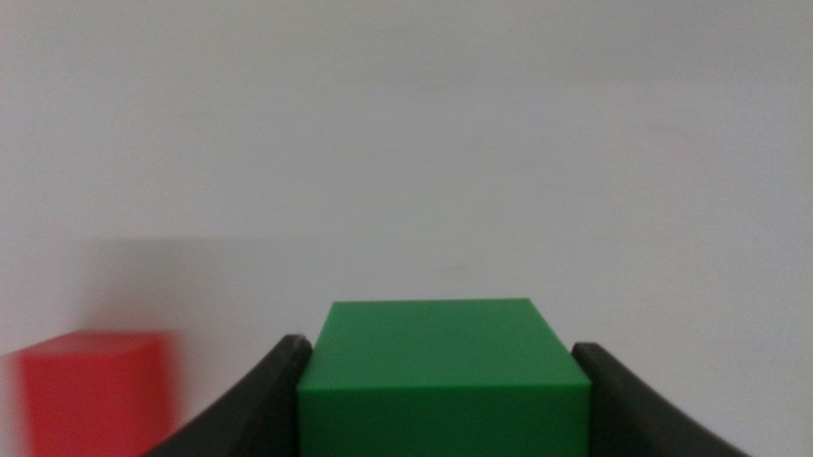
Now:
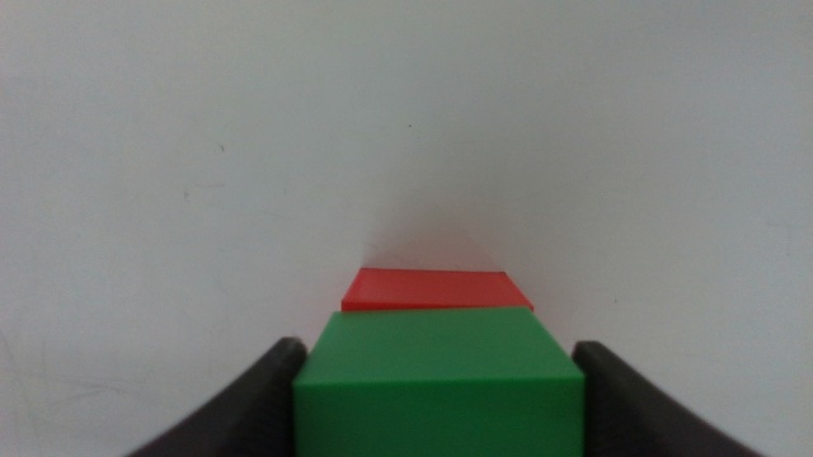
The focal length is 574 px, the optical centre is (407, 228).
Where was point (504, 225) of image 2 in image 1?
[173, 291]
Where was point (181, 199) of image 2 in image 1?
out of view
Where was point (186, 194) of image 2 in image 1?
out of view
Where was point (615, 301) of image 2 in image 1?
[251, 339]
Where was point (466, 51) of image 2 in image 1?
[140, 178]
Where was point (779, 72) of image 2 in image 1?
[345, 184]
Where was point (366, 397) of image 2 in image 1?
moved
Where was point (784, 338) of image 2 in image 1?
hidden
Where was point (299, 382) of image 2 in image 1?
on the gripper
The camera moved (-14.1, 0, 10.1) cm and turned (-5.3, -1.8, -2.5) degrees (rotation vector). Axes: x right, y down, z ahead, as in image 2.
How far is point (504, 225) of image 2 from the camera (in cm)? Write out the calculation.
Same point in image 1: (173, 291)
Lens distortion: small
With the camera's turn undone = (173, 291) rotated by (5.3, 1.8, 2.5) degrees = (194, 228)
Shift in x = 194 − 504 = -310 px
Pixels from centre = 194 − 407 = -213 px
Depth = (focal length × move right − pixels from centre × move ahead) ÷ shift = (574 × (-14.1) − (-213) × 10.1) ÷ (-310) = (-8093.4 − (-2151.3)) ÷ (-310) = -5942.1 ÷ (-310) = 19.2 cm
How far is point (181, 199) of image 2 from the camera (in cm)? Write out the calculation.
Same point in image 1: out of view, so can't triangulate
Estimated depth ≈ 19.5 cm
